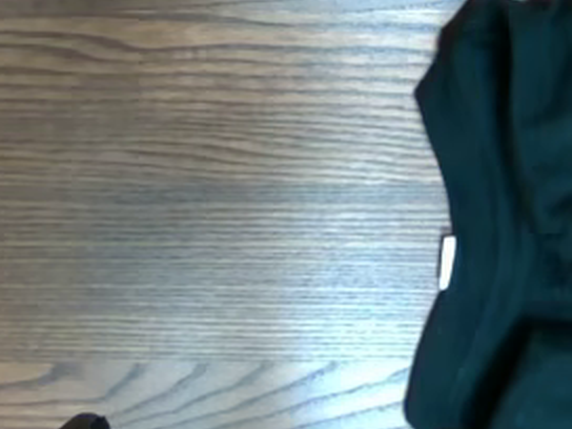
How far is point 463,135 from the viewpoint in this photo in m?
0.289

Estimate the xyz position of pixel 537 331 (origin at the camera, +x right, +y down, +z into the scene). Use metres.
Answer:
(0.117, 0.054, 0.320)

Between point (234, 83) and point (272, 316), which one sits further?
point (272, 316)

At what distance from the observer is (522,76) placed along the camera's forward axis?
0.271 m

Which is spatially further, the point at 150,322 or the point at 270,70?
the point at 150,322

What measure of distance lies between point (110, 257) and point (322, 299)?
10.0 centimetres

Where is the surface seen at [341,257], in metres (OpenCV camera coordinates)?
(0.025, 0.020, 0.313)

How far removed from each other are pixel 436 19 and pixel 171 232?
145mm

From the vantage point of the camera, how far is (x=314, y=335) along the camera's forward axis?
12.90 inches

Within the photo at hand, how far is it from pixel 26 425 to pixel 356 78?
0.776ft

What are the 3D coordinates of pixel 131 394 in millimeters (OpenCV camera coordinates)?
(-77, 89, 338)

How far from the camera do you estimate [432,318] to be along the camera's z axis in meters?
0.324

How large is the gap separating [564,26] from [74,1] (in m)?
0.194

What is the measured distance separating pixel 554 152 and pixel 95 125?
192 mm

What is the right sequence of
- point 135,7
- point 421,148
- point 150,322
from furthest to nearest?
1. point 150,322
2. point 421,148
3. point 135,7

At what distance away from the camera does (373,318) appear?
12.80 inches

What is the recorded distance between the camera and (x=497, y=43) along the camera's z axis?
0.272m

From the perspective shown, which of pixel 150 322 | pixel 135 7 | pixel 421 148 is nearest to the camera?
pixel 135 7

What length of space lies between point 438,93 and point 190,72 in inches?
4.05

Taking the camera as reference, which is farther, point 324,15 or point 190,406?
point 190,406

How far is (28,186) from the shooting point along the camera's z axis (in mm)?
296

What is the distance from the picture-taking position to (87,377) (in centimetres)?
33.3

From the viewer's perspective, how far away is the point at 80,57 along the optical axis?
276mm
